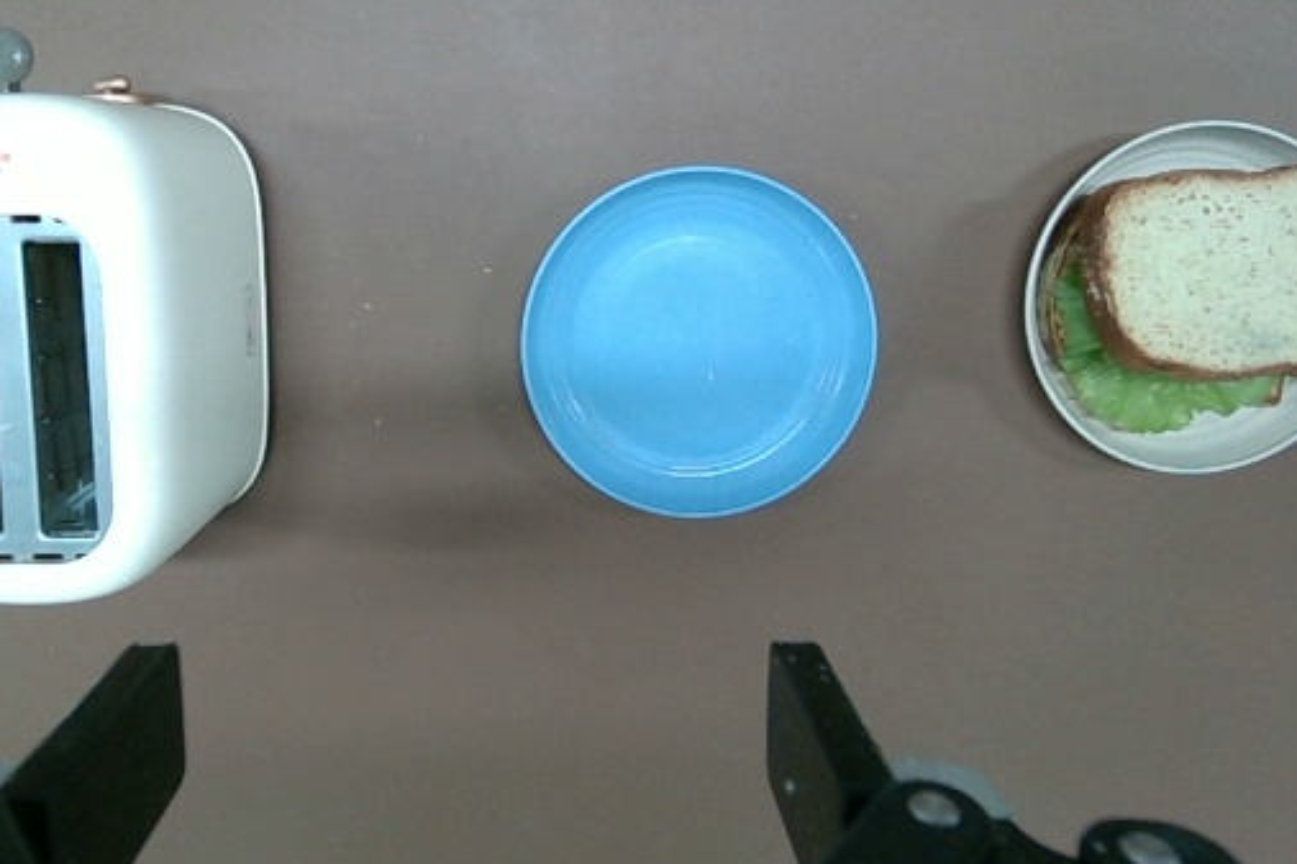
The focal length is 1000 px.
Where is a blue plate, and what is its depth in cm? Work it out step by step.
Pixel: (701, 303)
Edge pixels: (521, 342), (875, 342)
Size in the image = 875 − 521 = 354 px
Actual size ≈ 20.0 cm
Depth = focal length × actual size ÷ size in the image = 1000 × 20.0 ÷ 354 = 56.5 cm
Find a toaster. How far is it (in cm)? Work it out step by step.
Pixel: (57, 360)
Edge pixels: (57, 96), (57, 601)
Size in the image = 601 − 96 = 505 px
Actual size ≈ 21.9 cm
Depth = focal length × actual size ÷ size in the image = 1000 × 21.9 ÷ 505 = 43.4 cm
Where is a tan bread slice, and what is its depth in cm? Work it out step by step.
Pixel: (1218, 278)
Edge pixels: (1216, 173), (1216, 378)
Size in the image = 378 − 173 = 205 px
Actual size ≈ 10.6 cm
Depth = focal length × actual size ÷ size in the image = 1000 × 10.6 ÷ 205 = 51.7 cm
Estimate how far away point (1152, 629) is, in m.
0.595
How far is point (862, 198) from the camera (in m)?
0.570
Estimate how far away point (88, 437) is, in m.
0.458
